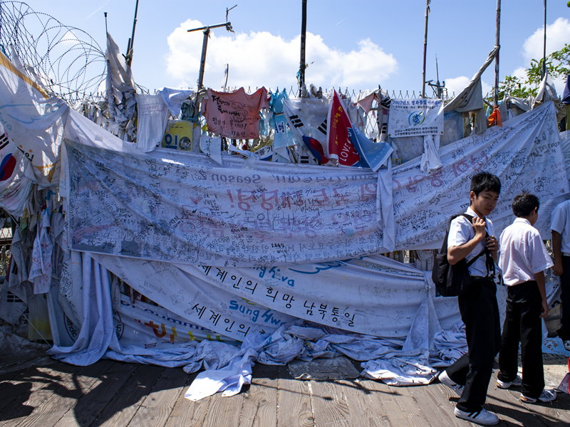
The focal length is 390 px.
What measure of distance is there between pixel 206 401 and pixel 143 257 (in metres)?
1.64

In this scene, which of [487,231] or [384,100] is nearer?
[487,231]

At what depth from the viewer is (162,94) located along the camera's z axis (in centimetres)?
430

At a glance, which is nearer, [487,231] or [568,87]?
[487,231]

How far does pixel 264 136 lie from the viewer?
4.61 metres

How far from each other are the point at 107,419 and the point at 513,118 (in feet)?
16.6

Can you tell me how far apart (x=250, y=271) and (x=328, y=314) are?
0.97 m

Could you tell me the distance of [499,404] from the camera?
10.1ft

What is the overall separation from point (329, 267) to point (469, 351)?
177 centimetres

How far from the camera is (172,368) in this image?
3851 millimetres

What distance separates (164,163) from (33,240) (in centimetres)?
170

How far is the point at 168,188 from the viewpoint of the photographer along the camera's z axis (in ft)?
13.8

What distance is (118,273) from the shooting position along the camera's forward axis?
420 centimetres

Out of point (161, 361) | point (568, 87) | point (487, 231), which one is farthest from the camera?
point (568, 87)

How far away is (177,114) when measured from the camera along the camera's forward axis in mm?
4298

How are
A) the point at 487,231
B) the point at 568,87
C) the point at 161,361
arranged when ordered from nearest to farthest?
the point at 487,231, the point at 161,361, the point at 568,87

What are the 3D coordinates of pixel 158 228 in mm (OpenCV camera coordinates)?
(-1330, 161, 4195)

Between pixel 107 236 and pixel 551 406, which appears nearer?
pixel 551 406

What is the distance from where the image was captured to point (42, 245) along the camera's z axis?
4211 millimetres

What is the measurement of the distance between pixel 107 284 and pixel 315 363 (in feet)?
7.66

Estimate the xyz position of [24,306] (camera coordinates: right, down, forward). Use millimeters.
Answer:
(-2875, 1027, 4449)

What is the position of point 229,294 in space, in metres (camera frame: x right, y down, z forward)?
(-0.60, 0.89, 4.30)

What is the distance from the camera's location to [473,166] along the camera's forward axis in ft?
14.5
